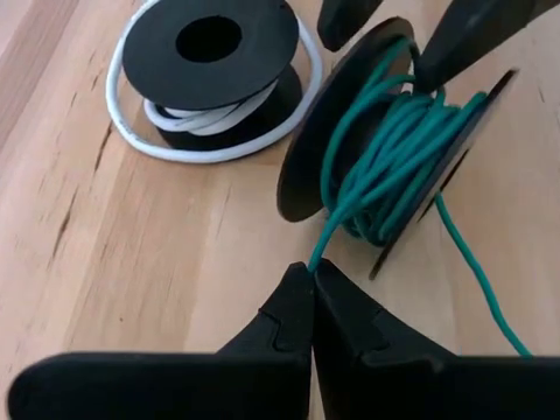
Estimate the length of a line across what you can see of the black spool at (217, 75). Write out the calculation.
Physical size ≈ 7.1 cm
Edges: (126, 75), (296, 75)
Size in the image = 296 − 126 = 170 px
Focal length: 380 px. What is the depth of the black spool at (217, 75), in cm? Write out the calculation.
Distance = focal length × physical size / size in the image = 380 × 7.1 / 170 = 15.9 cm
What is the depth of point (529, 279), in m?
0.127
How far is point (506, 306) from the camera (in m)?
0.124
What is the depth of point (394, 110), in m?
0.103
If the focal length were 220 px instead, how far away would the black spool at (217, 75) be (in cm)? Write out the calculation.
Distance = focal length × physical size / size in the image = 220 × 7.1 / 170 = 9.2 cm
